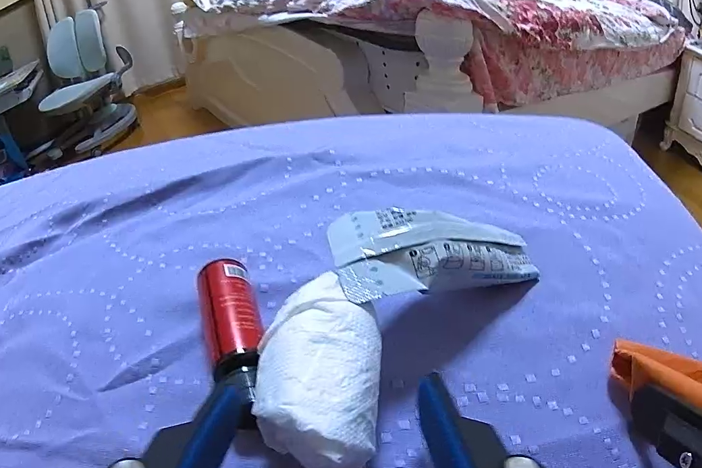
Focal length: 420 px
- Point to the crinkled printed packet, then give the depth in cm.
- (x=436, y=256), 13.6 cm
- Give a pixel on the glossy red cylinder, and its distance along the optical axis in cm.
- (x=229, y=315), 15.1 cm
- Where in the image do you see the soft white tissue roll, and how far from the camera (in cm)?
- (x=321, y=379), 10.7 cm
